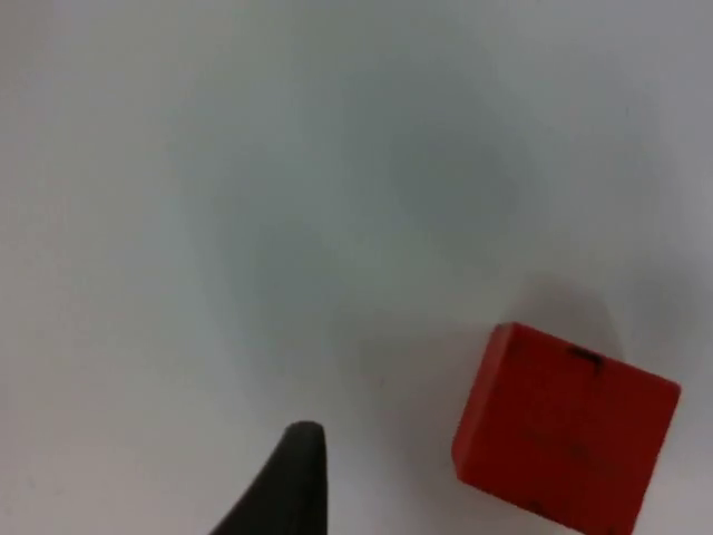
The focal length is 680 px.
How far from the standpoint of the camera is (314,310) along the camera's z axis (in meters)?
0.260

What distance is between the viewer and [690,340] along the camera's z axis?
0.795 feet

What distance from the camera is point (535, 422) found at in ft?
0.656

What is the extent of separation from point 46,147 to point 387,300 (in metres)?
0.153

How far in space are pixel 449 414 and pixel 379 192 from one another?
8.8 cm

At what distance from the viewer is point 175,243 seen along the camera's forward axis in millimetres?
269

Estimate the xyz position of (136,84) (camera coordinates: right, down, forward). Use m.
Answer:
(-0.089, -0.082, 0.278)

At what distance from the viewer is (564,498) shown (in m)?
0.197

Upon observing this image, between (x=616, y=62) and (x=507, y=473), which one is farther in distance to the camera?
(x=616, y=62)

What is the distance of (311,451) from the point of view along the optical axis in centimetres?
10.3

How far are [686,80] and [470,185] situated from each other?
0.087 meters

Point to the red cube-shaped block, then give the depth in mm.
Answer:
(563, 430), 199 mm

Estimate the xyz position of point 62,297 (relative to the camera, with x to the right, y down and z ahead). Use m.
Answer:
(-0.116, 0.004, 0.272)

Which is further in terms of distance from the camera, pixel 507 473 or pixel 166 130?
pixel 166 130

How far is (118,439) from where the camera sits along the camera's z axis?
0.863ft

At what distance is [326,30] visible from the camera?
10.68 inches

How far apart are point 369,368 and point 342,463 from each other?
0.119 ft
